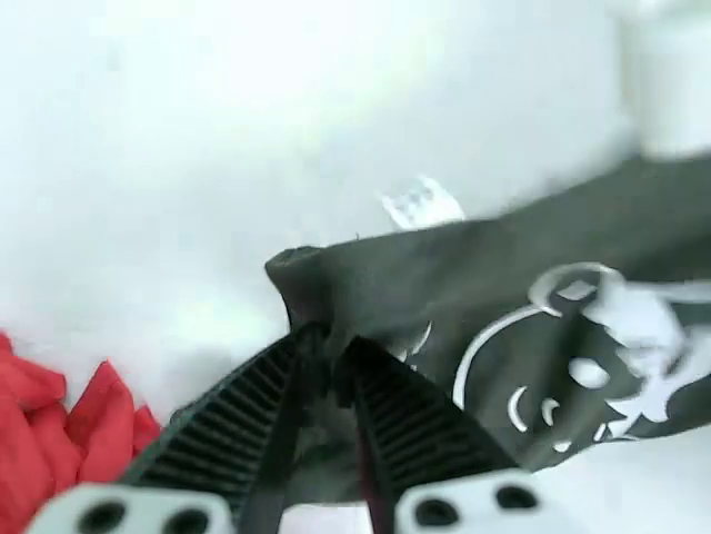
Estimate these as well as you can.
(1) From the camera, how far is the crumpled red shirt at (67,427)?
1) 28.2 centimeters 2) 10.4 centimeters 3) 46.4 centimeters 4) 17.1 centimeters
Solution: 1
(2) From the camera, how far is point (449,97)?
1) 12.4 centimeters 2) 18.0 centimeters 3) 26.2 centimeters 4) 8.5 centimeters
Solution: 3
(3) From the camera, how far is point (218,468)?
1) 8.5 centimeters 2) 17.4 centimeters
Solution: 1
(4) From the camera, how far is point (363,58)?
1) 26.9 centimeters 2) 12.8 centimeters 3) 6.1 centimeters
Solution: 1
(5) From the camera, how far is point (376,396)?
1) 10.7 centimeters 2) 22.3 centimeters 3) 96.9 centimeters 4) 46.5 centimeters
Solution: 1
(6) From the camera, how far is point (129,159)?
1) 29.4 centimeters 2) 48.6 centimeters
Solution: 1
